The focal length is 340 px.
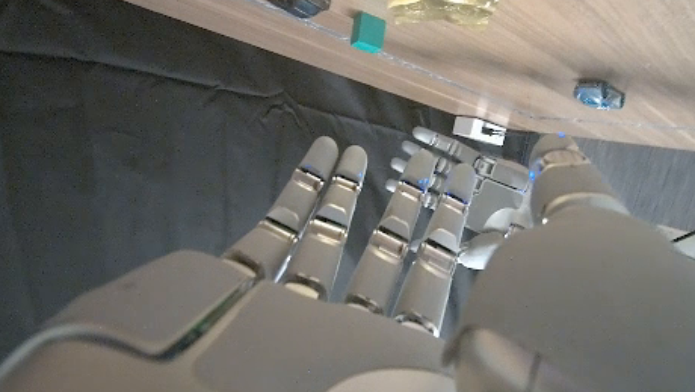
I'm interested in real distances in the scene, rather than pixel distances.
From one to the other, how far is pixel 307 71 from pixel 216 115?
0.653ft

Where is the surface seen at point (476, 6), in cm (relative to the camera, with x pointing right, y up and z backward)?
(9.6, 12.7, -24.7)

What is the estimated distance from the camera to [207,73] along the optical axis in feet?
2.138

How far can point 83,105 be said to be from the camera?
0.589 metres

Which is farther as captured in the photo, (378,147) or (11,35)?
(378,147)

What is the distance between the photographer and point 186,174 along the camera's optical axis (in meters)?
0.668

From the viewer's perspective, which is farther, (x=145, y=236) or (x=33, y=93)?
(x=145, y=236)

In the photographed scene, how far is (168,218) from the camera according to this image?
0.671 metres

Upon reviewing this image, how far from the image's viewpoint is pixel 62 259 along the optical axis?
621mm

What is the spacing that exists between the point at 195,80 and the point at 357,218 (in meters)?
0.431

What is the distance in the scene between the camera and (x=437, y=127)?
0.926 m

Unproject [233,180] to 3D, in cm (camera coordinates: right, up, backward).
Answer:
(-22.0, 2.5, -70.6)

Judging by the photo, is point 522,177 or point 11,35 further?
point 11,35

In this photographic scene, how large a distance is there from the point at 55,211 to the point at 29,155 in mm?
83

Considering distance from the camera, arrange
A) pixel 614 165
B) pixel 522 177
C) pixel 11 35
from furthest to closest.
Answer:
1. pixel 614 165
2. pixel 11 35
3. pixel 522 177

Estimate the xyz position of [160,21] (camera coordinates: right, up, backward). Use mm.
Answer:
(-294, 255, -608)

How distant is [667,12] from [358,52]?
367mm

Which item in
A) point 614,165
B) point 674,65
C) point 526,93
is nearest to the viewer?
point 674,65

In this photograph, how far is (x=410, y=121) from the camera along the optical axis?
0.880 m

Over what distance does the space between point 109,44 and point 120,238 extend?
0.956 ft

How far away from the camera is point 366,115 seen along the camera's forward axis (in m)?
0.817

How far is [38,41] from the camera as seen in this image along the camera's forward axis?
1.823 ft

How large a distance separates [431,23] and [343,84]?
0.472 m
